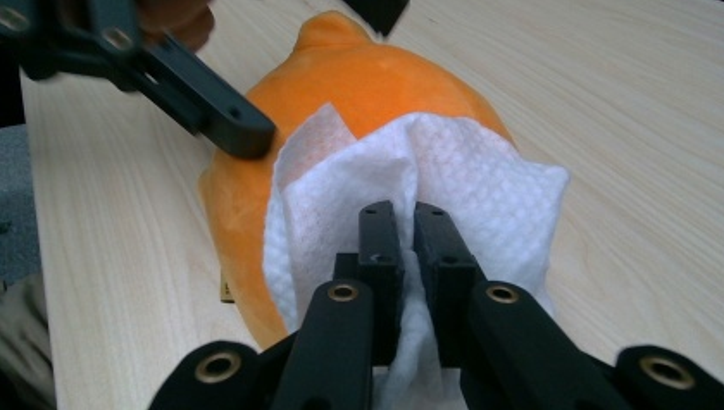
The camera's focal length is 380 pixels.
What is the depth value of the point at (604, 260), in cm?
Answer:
19 cm.
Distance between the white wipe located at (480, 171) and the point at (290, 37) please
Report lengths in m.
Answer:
0.29 m.
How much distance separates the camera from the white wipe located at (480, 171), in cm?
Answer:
11 cm.
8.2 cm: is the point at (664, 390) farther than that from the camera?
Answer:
No.
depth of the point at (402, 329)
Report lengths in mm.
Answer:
78 mm.
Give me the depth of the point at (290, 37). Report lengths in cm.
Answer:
35 cm.
